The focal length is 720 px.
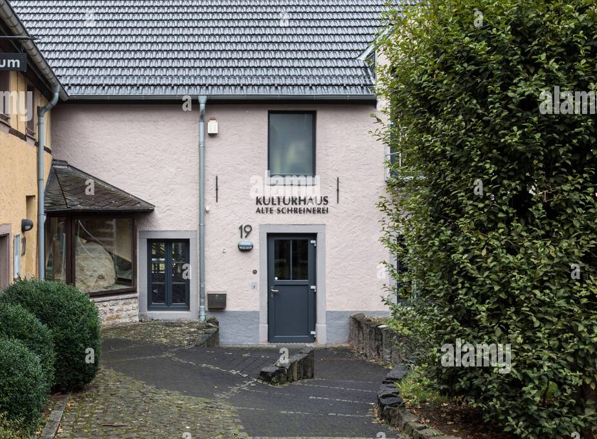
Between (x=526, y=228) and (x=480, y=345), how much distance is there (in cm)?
120

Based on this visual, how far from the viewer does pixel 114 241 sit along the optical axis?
15453 millimetres

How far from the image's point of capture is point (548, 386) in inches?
275

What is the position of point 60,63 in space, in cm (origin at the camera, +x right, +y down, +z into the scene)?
(-534, -349, 1613)

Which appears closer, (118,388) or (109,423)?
(109,423)

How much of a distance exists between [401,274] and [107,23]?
11977mm

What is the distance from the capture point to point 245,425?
817 cm

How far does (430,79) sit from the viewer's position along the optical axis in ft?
25.2

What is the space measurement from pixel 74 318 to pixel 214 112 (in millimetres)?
7798

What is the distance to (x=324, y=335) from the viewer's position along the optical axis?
16284 millimetres

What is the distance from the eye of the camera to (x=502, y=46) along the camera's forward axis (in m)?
6.92

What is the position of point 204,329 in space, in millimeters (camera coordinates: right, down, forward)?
(-1918, 2249, 14806)

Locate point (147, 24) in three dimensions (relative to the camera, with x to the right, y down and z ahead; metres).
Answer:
(-3.64, -4.68, 17.33)

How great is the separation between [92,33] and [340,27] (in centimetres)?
590

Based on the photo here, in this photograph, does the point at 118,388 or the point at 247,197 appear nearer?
the point at 118,388

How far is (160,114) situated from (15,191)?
208 inches

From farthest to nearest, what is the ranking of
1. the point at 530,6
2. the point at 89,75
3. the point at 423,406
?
1. the point at 89,75
2. the point at 423,406
3. the point at 530,6

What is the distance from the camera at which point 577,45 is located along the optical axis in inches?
267

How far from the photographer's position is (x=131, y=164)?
52.2 feet

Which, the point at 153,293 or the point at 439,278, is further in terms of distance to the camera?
the point at 153,293

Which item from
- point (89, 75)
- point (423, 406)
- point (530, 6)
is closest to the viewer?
point (530, 6)

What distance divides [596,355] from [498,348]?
851mm

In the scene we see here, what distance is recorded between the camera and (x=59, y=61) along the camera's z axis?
16207 mm
